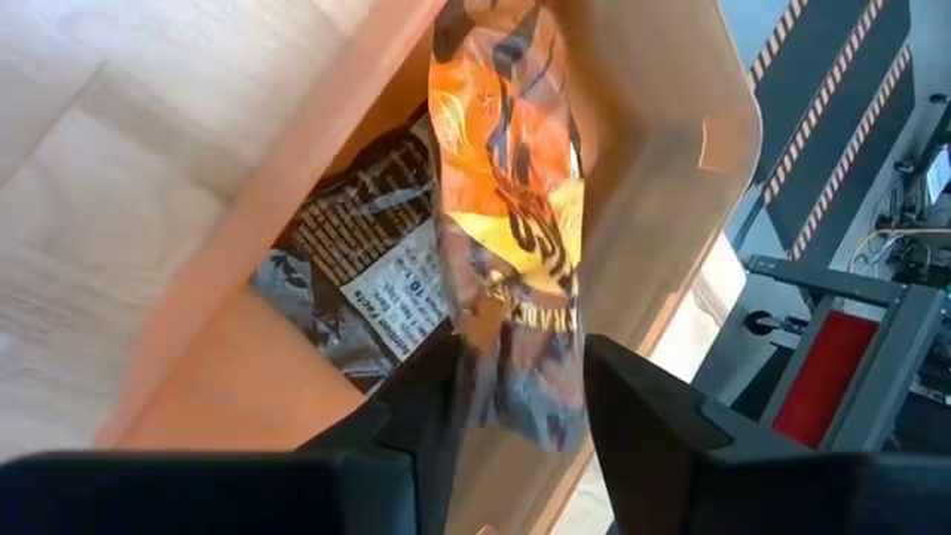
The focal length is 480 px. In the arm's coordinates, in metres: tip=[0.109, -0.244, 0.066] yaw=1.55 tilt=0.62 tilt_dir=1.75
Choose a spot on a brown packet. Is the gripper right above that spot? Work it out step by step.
Brown packet: pixel (348, 272)
Spot straight below the gripper: (399, 287)
Offset right in the image ~ -0.016 m
Offset up in the image ~ 0.007 m
Image right, in the arm's axes = (cos(yaw), sin(yaw)) = (cos(1.55), sin(1.55)) = (0.021, 1.000)
Image up, in the arm's axes = (-sin(yaw), cos(yaw)) = (-1.000, 0.021)
Move = offset right * image right + offset up * image up = -0.016 * (0.021, 1.000) + 0.007 * (-1.000, 0.021) = (-0.007, -0.016) m
Target = tip + move = (0.109, -0.244) + (-0.007, -0.016) = (0.102, -0.260) m
Distance to move = sqrt((-0.007)**2 + (-0.016)**2) = 0.017 m
Lined up (within 0.02 m)? 0.017 < 0.02, so yes
